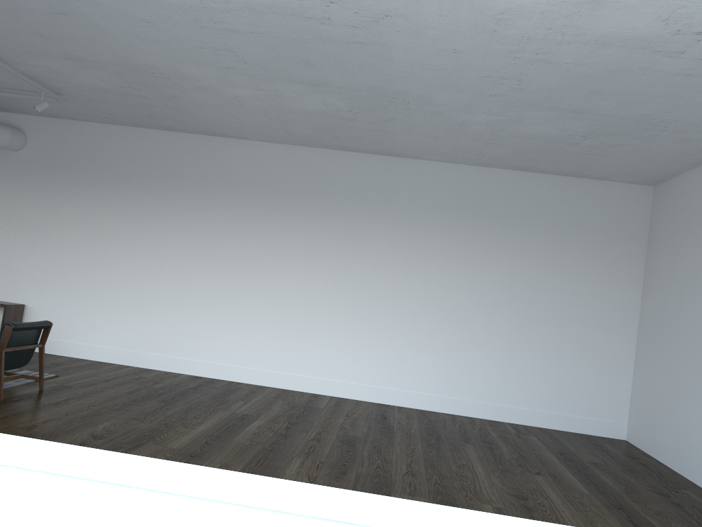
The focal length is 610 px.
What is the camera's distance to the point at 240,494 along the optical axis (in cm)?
222

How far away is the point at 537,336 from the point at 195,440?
4623 millimetres

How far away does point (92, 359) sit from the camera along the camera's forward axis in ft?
26.9

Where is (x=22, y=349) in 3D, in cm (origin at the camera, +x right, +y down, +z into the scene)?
(-310, 81, 573)

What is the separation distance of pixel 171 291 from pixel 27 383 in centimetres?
229

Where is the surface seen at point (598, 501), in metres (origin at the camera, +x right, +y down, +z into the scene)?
(1.96, 1.88, 4.81)

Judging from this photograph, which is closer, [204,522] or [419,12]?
[204,522]

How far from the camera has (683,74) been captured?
14.2 ft

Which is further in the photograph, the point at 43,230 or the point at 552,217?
the point at 43,230

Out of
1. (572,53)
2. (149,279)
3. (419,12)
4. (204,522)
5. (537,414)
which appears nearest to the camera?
(204,522)

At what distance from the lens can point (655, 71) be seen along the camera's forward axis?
435cm

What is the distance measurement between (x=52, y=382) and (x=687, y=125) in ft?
22.1

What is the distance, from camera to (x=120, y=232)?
828cm

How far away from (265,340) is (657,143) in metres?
5.12

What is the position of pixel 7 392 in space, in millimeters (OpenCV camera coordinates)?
(-3249, 1224, 5757)

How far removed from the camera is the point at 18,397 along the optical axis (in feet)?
18.5

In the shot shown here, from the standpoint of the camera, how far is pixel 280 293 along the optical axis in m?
8.06

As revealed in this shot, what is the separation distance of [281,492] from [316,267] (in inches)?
229

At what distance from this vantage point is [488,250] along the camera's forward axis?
310 inches

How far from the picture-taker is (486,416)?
7.74m

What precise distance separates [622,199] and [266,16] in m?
5.44

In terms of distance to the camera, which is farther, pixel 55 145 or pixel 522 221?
pixel 55 145

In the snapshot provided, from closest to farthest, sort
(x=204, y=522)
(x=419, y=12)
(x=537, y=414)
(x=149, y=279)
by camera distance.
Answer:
(x=204, y=522)
(x=419, y=12)
(x=537, y=414)
(x=149, y=279)
